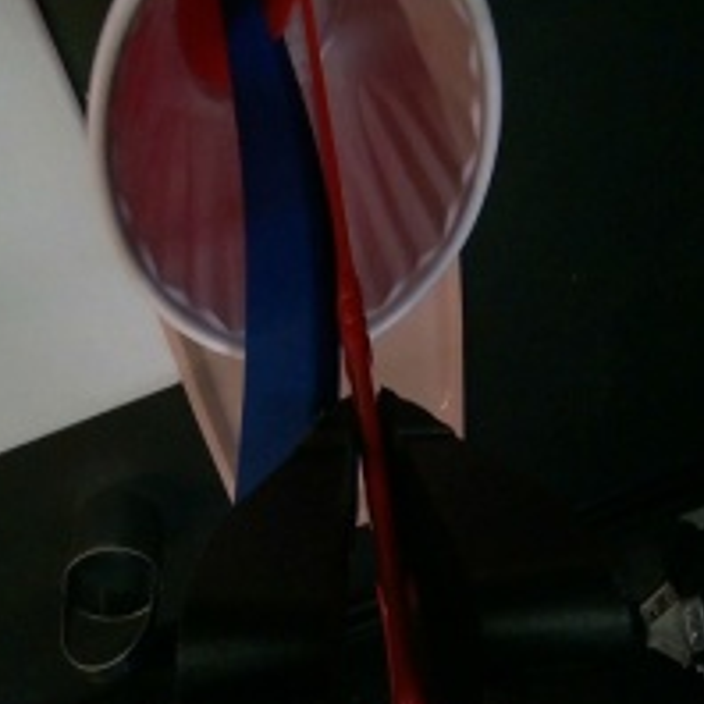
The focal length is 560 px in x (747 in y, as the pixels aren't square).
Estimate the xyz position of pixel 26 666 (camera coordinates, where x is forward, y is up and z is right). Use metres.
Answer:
(0.411, -0.178, -0.246)

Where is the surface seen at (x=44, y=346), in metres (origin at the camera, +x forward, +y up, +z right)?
(0.282, 0.002, -0.158)

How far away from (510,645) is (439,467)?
0.032 meters

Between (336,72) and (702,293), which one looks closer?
(336,72)

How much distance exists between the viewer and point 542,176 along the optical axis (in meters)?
0.299

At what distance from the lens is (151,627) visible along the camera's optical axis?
1.135ft

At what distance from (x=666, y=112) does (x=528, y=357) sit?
131mm

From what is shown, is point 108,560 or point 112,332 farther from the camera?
point 108,560

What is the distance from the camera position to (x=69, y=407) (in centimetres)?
30.4

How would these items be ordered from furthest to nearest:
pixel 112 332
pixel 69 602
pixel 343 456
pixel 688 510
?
1. pixel 688 510
2. pixel 69 602
3. pixel 112 332
4. pixel 343 456

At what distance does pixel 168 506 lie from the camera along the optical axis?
1.178 feet

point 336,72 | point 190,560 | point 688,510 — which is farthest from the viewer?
point 688,510

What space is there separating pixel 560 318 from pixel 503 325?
39 mm

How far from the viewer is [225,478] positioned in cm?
34.2

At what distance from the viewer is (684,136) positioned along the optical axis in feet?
1.005

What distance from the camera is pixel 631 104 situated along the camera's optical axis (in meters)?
0.290

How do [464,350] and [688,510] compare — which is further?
[688,510]

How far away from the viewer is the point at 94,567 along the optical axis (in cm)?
34.6

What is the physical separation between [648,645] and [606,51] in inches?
17.94

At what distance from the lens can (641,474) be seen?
0.464 m

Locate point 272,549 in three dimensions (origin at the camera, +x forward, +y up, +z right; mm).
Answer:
(80, -21, -12)

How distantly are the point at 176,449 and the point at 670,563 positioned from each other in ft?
1.492

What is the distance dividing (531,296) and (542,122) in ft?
0.280
